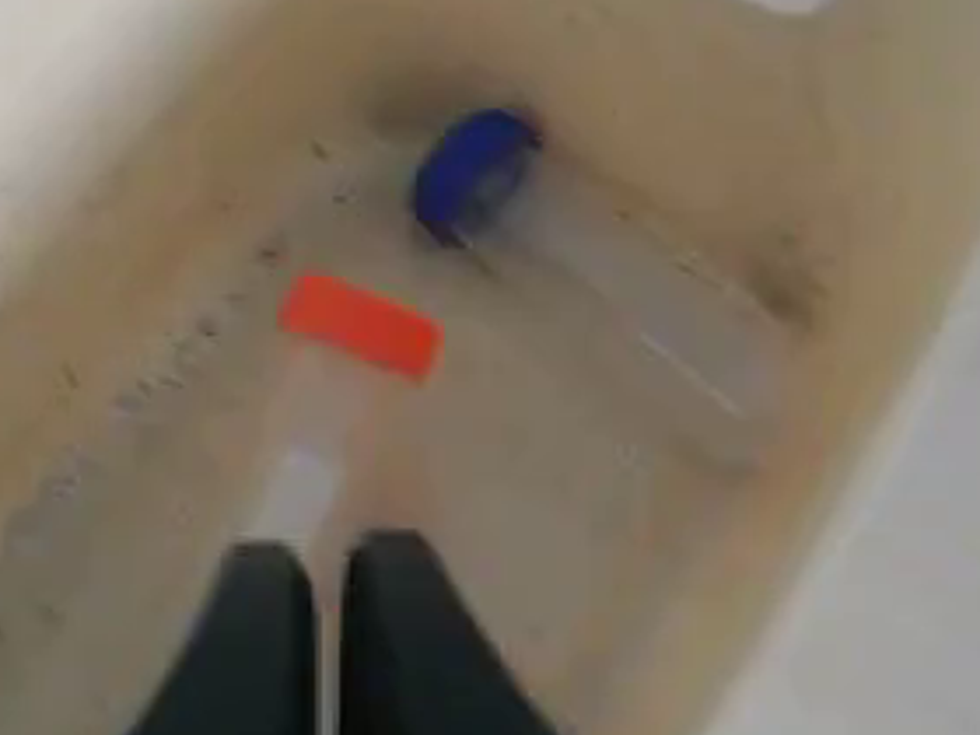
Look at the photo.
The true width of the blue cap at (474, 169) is 2.3 centimeters.
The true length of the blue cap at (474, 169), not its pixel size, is 3.6 centimeters.
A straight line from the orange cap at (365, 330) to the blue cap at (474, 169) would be 4.7 centimeters long.
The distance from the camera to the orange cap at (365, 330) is 41.7 centimeters.
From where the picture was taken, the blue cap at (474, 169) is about 41.2 centimeters away.
